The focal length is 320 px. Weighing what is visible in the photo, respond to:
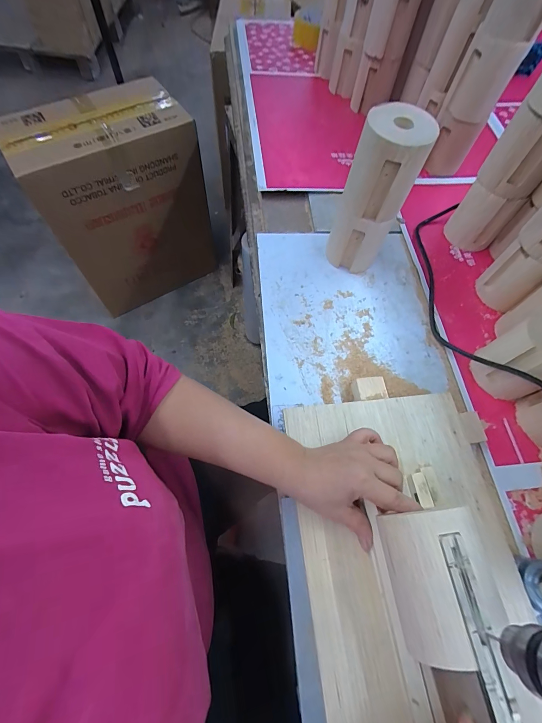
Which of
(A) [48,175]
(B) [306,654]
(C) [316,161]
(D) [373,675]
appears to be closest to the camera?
(D) [373,675]

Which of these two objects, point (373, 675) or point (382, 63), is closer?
point (373, 675)

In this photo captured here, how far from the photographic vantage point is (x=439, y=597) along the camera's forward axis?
24.0cm

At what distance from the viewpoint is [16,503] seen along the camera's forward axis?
146 mm

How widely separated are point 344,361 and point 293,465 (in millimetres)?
190

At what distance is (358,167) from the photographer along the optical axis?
39.5 cm

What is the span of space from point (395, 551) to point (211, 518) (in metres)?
0.281

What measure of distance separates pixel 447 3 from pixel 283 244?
517mm

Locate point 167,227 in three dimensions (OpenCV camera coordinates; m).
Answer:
(-0.328, -0.423, 1.019)

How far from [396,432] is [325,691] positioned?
244 millimetres

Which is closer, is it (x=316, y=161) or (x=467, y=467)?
(x=467, y=467)

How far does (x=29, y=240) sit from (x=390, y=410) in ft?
5.620

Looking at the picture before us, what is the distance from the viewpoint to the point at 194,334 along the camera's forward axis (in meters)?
1.225

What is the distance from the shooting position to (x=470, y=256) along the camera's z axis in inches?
21.65

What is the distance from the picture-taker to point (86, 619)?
0.151 metres

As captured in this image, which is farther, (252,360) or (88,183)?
(252,360)

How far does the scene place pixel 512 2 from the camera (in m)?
0.436

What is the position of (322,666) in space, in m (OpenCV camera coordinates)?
(0.045, 0.264, 0.279)

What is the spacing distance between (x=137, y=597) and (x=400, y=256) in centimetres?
56.6

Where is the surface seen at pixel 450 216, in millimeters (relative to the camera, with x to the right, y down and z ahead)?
(318, -257, 572)

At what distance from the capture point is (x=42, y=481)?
0.161 meters

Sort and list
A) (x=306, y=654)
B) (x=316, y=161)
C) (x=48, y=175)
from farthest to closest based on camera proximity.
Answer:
(x=48, y=175) → (x=316, y=161) → (x=306, y=654)

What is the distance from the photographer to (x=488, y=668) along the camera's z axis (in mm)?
217
